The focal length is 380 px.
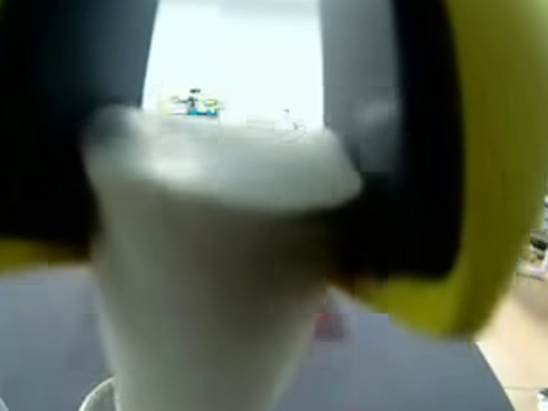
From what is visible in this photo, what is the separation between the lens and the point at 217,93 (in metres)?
4.797

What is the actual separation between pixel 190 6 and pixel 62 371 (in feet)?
16.803

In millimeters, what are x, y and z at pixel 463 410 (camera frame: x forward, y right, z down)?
(321, 215, 192)

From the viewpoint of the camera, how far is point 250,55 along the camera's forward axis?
15.758 feet

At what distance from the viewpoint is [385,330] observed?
44.5 cm

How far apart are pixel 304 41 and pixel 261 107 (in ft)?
3.697

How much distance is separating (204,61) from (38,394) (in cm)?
502.0

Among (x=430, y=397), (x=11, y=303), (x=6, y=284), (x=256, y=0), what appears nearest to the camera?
(x=430, y=397)

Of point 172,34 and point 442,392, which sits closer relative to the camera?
point 442,392

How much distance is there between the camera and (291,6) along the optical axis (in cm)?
464.4

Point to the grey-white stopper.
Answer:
(208, 302)

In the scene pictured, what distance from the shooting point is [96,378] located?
0.927ft

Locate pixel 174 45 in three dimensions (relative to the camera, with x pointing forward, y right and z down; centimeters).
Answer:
(463.0, -116.2, -221.2)

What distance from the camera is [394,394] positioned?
0.333 meters

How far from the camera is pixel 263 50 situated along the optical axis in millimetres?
4794

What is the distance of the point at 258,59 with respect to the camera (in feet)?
15.846

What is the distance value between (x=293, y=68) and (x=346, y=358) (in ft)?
16.338
